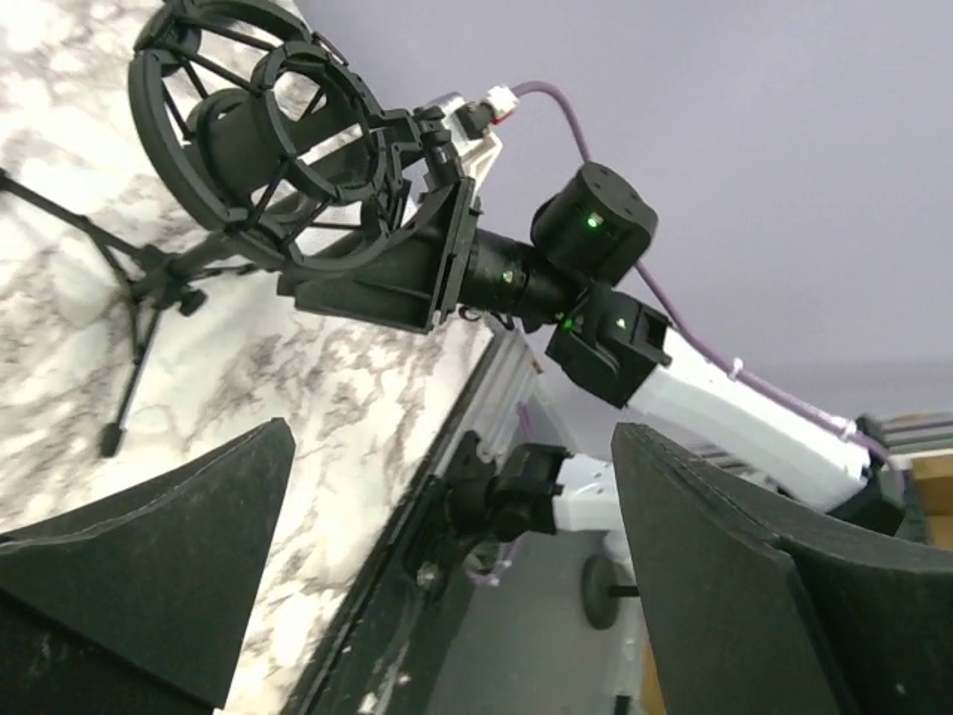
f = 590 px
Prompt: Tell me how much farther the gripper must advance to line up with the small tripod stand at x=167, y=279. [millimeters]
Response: about 207 millimeters

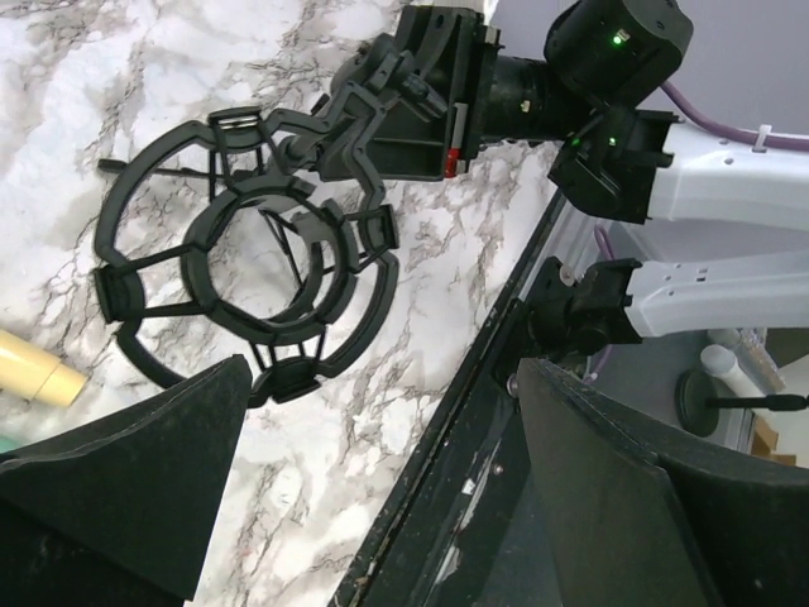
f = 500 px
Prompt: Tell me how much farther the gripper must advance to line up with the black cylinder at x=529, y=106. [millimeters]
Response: about 242 millimeters

